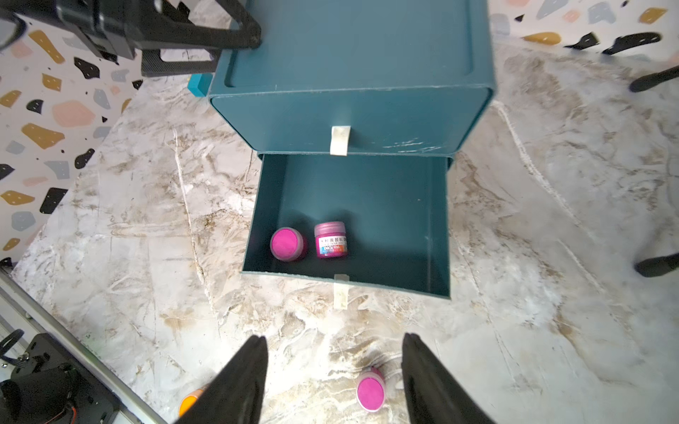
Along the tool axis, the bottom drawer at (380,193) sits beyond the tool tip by 19.7 cm.
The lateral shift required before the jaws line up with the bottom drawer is 5.2 cm to the right.
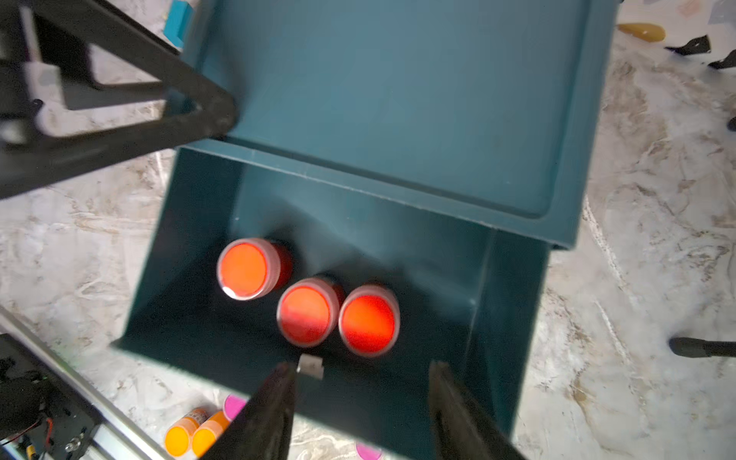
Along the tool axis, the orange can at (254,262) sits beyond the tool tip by 6.0 cm.
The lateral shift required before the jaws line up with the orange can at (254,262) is 6.3 cm to the left.
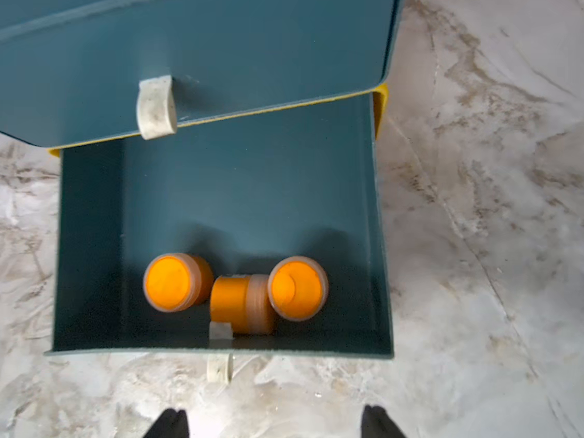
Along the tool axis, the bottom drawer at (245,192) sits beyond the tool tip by 16.7 cm.
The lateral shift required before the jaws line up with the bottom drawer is 2.2 cm to the left.
